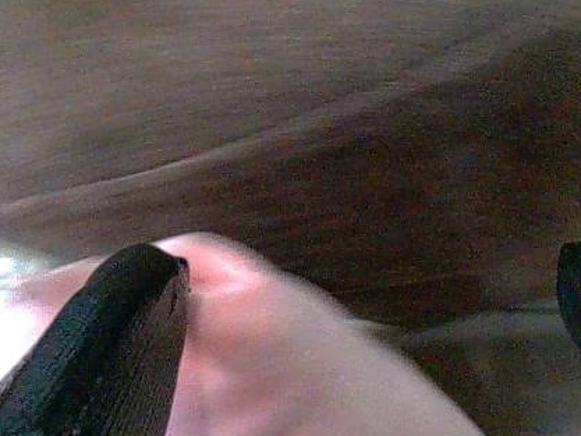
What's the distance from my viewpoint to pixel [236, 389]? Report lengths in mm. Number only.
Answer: 114
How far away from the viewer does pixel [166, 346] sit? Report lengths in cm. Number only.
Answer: 9.6
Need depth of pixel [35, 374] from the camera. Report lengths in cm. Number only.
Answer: 6.5
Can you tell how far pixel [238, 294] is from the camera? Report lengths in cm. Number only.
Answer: 11.9
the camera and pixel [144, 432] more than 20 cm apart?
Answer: Nope
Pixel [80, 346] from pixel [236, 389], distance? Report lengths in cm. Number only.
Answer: 5.2
